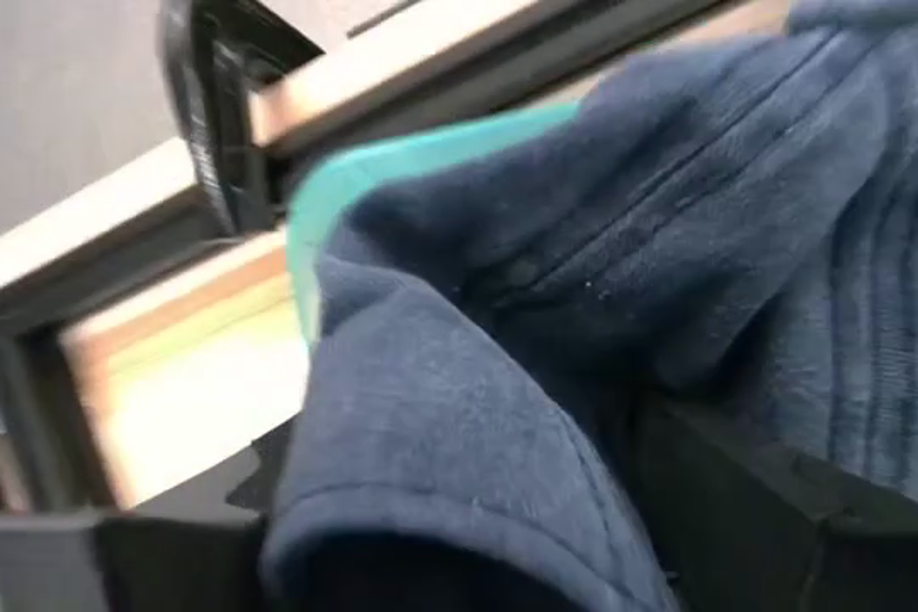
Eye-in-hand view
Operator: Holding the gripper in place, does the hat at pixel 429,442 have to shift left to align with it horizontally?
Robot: no
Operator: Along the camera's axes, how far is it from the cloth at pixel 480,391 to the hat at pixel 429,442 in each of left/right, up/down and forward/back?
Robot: left: 0.6 centimetres, down: 0.5 centimetres and back: 0.7 centimetres
